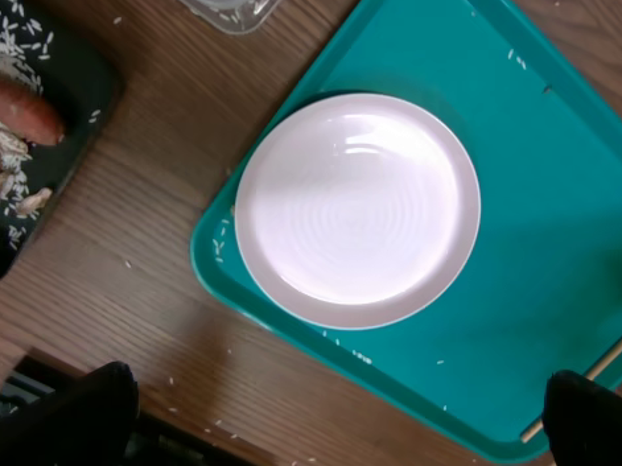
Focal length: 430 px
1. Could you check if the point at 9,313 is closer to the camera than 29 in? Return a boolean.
True
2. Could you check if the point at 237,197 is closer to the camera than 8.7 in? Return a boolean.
False
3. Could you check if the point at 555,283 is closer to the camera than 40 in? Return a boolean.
True
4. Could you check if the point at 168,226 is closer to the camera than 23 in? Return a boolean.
True
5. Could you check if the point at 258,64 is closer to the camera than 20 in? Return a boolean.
True
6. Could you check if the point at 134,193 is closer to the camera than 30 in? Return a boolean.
True
